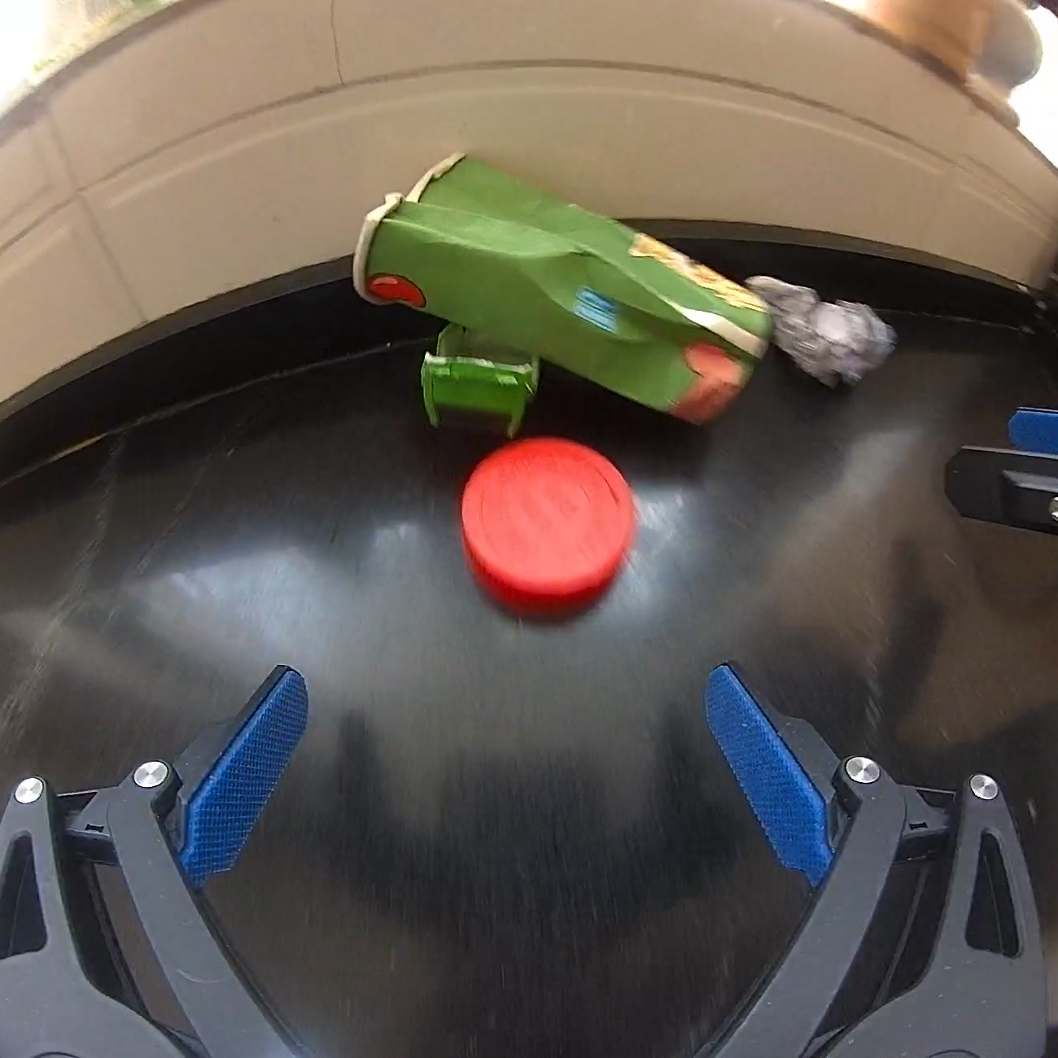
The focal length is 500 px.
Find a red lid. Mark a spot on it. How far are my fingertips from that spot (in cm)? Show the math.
Where the fingertips would meet: at (500, 659), depth ≈ 13.1 cm
Red lid: at (547, 531), depth ≈ 13.6 cm
Ahead = object depth - fingertip depth = 13.6 - 13.1 = 0.5 cm
Right of the fingertips ≈ 1.3 cm
Down from the fingertips ≈ -3.4 cm
Total distance = √(ahead² + right² + down²) = √(0.5² + 1.3² + (-3.4)²) = 3.7 cm
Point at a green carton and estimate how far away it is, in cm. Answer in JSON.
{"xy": [557, 286], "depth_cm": 13.4}
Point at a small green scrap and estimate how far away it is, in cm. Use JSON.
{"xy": [476, 385], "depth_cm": 13.9}
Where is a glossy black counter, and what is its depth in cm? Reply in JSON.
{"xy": [419, 855], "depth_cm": 10.9}
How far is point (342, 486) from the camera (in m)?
0.17
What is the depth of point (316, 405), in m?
0.19
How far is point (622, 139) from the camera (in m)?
0.15
